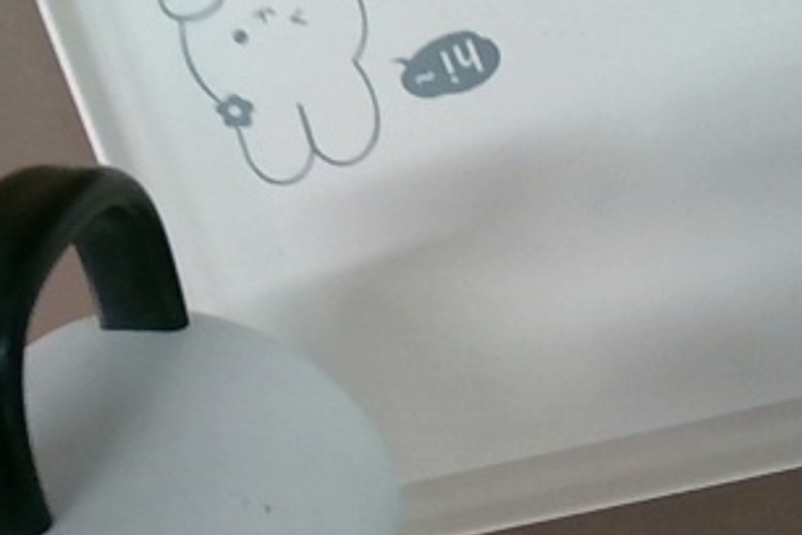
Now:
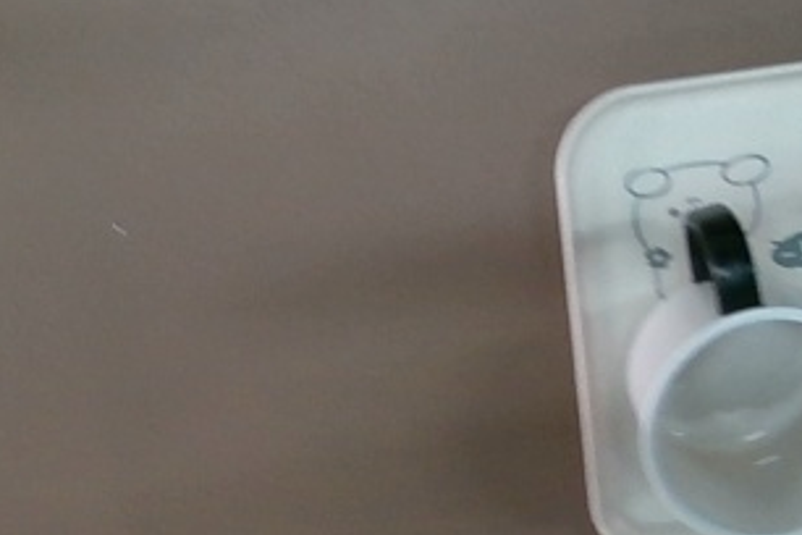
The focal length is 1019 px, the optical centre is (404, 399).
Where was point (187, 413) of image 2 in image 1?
out of view
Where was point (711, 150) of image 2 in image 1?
out of view
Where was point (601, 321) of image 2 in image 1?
[179, 219]
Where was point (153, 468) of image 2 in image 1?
out of view
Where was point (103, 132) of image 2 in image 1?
out of view
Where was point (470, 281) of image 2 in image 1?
out of view
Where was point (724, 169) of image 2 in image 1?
out of view
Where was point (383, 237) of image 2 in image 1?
out of view
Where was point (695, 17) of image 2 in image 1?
out of view
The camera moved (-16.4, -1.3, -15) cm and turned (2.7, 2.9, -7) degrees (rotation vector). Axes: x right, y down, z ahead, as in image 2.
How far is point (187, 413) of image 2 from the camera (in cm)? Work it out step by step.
Same point in image 1: out of view, so can't triangulate
Depth ≈ 48.5 cm
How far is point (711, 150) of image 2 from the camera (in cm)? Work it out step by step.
Same point in image 1: out of view, so can't triangulate
Depth ≈ 42.6 cm
